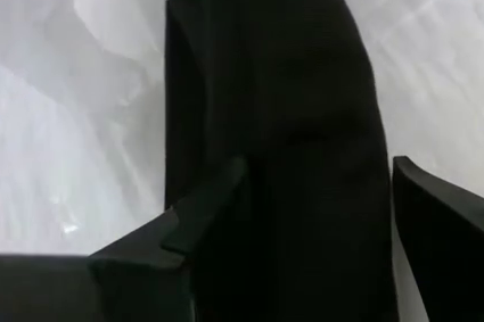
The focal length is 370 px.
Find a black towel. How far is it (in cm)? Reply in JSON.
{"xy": [286, 83], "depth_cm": 13.2}
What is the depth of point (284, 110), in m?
0.129
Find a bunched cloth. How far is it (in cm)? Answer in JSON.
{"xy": [297, 174], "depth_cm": 12.4}
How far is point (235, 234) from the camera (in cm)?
8.5
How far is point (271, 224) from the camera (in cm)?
12.0
